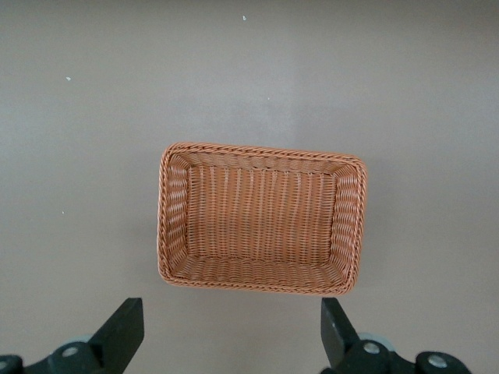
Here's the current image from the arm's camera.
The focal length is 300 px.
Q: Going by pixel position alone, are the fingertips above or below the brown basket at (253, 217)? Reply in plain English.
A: The fingertips appear below the brown basket at (253, 217) in the frame.
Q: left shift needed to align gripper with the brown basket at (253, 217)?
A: No.
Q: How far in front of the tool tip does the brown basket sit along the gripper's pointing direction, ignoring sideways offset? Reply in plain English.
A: The forward offset of the brown basket from the gripper's fingertips along the tool axis is 39.7cm.
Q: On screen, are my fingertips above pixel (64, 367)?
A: Yes.
